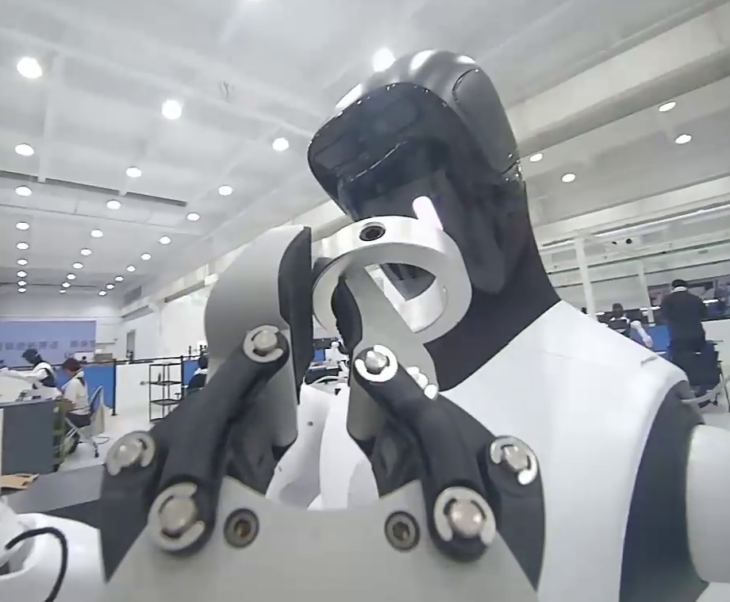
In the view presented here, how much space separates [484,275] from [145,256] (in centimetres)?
883.1

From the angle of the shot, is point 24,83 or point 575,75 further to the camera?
point 575,75

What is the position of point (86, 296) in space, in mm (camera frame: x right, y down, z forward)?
(-5826, -59, 7270)

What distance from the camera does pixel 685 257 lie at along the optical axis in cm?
669.4

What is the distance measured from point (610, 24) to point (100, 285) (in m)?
9.596

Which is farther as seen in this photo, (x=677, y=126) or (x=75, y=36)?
(x=677, y=126)

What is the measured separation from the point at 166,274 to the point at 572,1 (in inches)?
319.59

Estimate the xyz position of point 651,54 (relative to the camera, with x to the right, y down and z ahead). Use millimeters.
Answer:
(3497, -2976, 4467)

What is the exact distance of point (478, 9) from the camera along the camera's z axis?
3.941 meters

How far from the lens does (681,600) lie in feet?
0.775

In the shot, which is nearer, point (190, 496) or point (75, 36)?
point (190, 496)

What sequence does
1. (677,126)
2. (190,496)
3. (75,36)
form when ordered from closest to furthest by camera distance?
(190,496)
(75,36)
(677,126)

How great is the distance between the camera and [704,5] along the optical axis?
4016 mm

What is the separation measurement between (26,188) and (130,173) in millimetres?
1839

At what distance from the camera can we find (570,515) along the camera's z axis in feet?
0.743

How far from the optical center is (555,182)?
21.409 ft

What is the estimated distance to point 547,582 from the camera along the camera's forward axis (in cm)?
22.1

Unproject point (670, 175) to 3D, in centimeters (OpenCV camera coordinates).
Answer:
(505.6, -206.4, 639.8)

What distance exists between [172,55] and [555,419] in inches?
206.68

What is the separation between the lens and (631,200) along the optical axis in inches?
270.47

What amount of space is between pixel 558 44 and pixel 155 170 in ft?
20.078

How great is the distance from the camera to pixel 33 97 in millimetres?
4039

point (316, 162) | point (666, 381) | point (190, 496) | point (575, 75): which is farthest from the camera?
point (575, 75)
